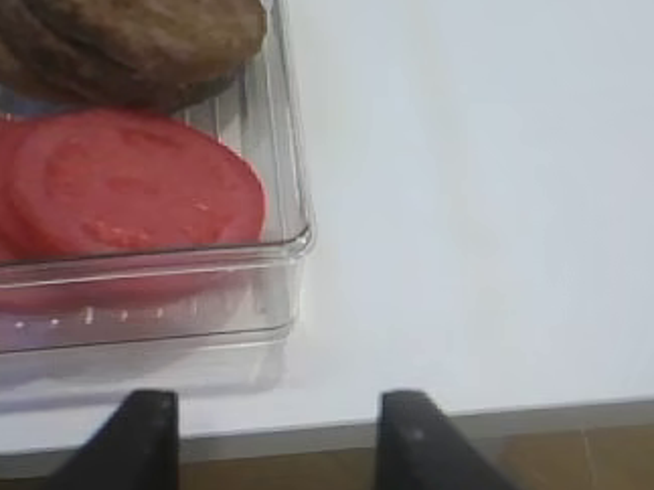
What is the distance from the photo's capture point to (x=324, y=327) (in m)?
0.316

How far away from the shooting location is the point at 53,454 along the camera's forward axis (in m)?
0.290

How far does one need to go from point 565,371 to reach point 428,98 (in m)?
0.124

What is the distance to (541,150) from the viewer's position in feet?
1.194

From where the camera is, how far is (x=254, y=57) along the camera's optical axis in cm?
36.8

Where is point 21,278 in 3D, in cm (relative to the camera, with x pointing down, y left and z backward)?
(0.9, 8.4, -26.9)

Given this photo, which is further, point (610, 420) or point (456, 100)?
point (456, 100)

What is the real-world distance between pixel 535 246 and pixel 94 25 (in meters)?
0.164

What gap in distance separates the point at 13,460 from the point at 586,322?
182mm

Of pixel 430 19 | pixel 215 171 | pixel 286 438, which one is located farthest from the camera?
pixel 430 19

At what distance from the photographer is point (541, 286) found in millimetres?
327

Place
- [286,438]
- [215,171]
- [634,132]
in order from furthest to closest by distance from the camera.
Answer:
1. [634,132]
2. [215,171]
3. [286,438]

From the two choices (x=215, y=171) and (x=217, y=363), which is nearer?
(x=217, y=363)

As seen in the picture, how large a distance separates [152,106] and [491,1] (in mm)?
156

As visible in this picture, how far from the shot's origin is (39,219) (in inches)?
11.18

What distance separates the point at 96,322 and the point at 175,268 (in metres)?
0.039

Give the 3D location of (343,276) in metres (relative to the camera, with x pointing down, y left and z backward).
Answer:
(0.010, -0.005, -0.329)

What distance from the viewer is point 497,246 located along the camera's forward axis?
0.337 meters

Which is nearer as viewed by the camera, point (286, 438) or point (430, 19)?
point (286, 438)

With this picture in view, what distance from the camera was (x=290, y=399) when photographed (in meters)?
0.300

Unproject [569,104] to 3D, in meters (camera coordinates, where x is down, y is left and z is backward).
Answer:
(-0.053, -0.091, -0.378)

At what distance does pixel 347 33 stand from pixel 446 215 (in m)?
0.100

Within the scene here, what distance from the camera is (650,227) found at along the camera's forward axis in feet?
1.125
